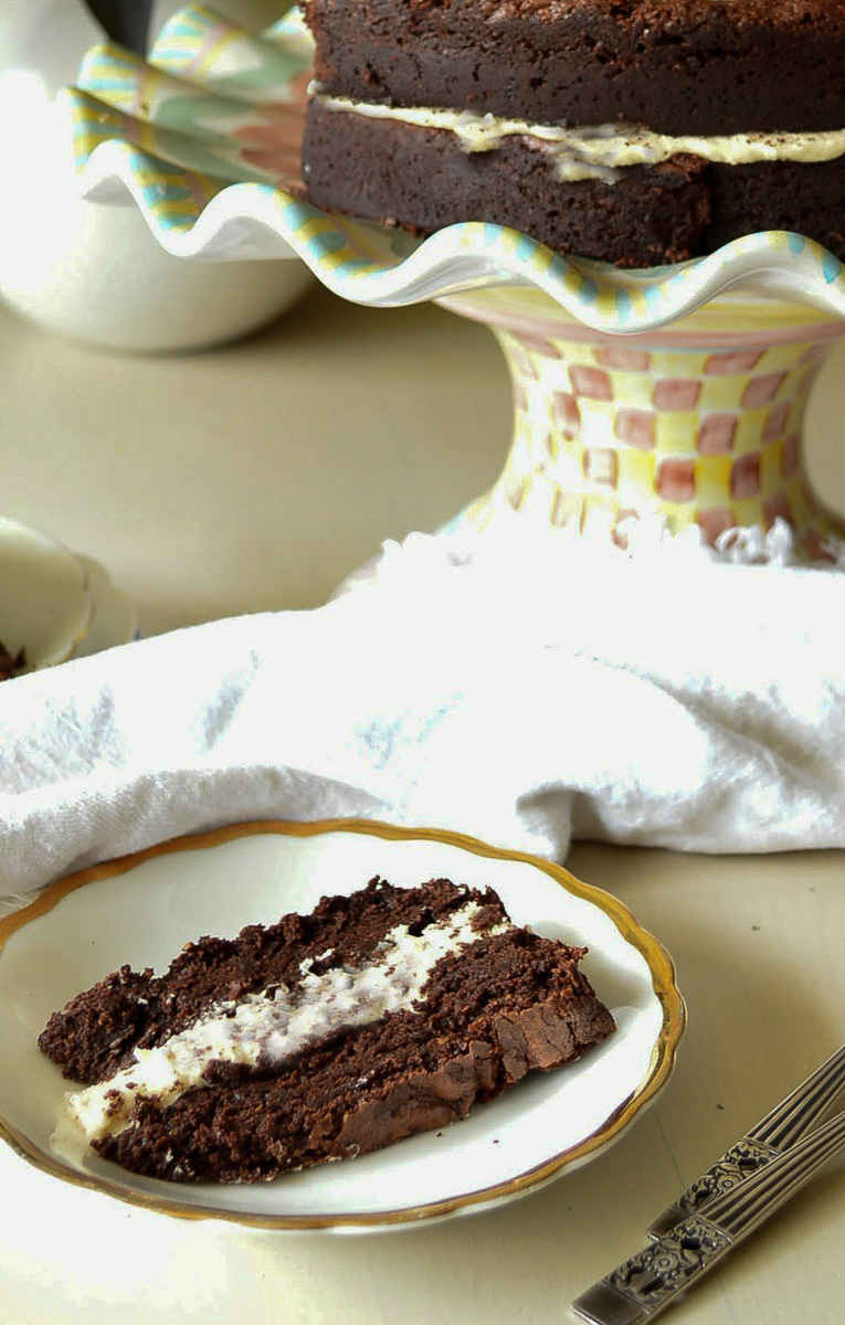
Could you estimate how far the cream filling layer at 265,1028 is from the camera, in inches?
22.2in
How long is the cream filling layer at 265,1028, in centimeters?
11.0cm
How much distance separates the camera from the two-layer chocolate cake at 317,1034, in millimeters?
562mm
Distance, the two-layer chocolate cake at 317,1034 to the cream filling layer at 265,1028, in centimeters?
1.1cm
